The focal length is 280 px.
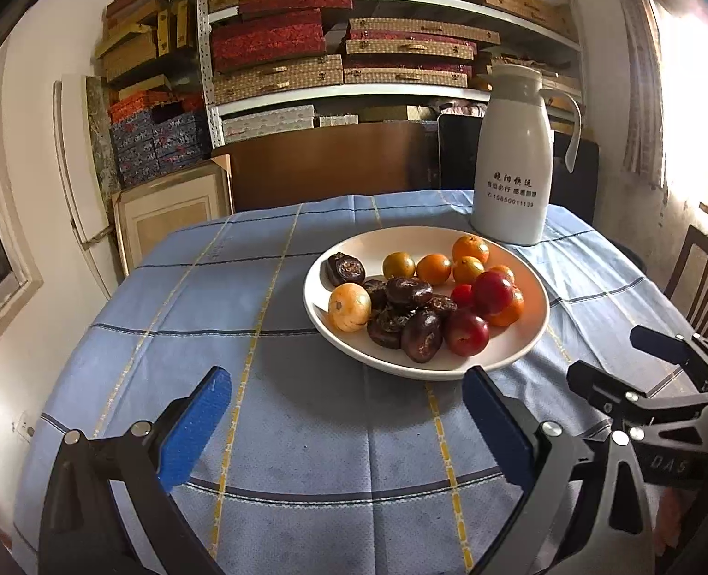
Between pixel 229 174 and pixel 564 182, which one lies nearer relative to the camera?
pixel 229 174

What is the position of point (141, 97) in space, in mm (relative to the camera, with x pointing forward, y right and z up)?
(837, -1015, 927)

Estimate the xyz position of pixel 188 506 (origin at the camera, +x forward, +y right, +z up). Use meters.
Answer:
(0.130, -0.116, -0.155)

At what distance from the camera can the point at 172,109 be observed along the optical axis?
3.266 feet

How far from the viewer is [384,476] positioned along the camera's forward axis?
0.158m

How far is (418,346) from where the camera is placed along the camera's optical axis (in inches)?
8.34

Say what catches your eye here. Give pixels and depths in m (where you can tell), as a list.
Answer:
- white plate (516, 347)
- wooden chair (695, 282)
- blue checked tablecloth (267, 429): 0.191 m
- white thermos jug (511, 171): 0.356 m

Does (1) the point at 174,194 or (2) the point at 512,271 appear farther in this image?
(1) the point at 174,194

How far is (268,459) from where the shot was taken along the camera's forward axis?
0.556 feet

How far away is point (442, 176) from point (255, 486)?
46.62 inches

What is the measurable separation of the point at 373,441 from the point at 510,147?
0.422 m

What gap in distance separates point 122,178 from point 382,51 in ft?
4.469

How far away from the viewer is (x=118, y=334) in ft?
0.902

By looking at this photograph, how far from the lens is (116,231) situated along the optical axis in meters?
0.981

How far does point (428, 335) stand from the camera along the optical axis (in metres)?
0.215

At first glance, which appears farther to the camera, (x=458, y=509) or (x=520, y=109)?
(x=520, y=109)

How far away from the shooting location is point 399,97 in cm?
103.3

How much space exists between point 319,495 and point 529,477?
0.144 meters
